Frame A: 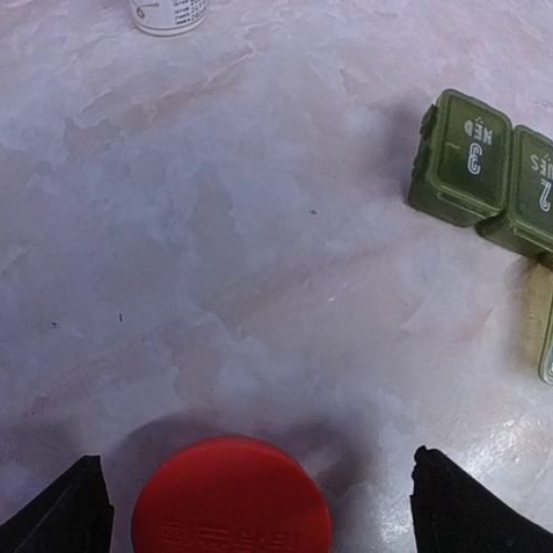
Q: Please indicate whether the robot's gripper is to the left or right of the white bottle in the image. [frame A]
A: Right
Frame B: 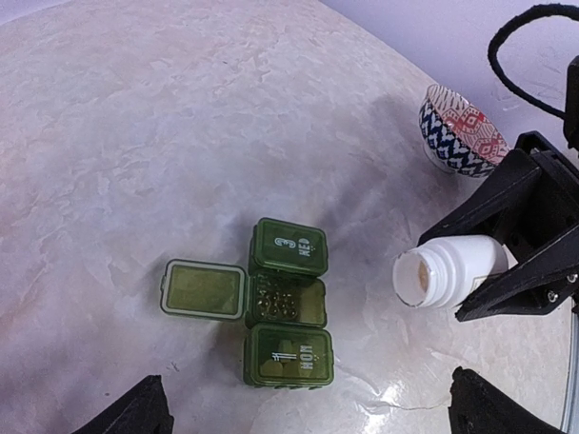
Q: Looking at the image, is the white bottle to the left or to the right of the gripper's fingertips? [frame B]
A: Right
